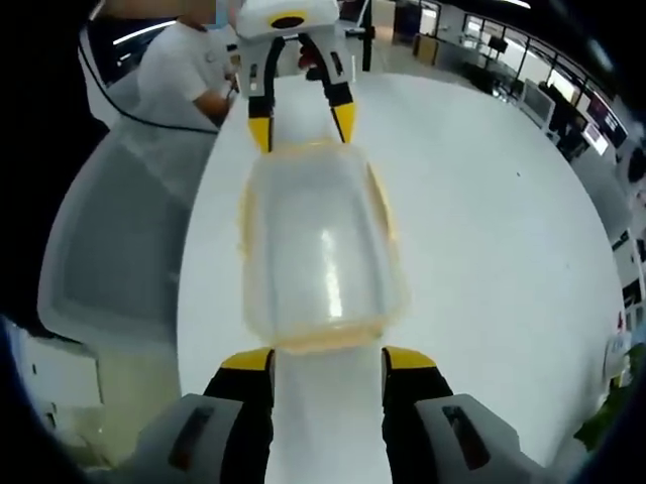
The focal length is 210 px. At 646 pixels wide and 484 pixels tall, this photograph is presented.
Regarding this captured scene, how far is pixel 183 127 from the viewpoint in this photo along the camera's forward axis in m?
0.278

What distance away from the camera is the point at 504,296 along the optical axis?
18.8 cm

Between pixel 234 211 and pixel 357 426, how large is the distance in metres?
0.277

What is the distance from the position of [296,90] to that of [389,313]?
527 mm

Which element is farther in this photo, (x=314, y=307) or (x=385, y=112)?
(x=385, y=112)

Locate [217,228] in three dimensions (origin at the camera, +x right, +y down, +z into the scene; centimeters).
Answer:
(-13.6, -2.6, 24.1)

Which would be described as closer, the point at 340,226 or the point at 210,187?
the point at 340,226

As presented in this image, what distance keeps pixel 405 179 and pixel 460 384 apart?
0.260m

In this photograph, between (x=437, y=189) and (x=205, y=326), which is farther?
(x=437, y=189)

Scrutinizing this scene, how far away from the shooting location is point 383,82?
17.66 inches

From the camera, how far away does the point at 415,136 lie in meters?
0.316

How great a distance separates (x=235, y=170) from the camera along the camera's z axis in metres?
0.286

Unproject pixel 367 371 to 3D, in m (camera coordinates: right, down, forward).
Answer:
(0.037, 0.111, 0.168)

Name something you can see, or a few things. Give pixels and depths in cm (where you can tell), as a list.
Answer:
- container [321, 247]: 22.0 cm
- white shirt [192, 71]

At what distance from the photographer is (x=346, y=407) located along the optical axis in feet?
0.504

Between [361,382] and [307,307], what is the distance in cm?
8.8

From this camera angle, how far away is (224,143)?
1.063 ft

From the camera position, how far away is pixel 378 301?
195mm
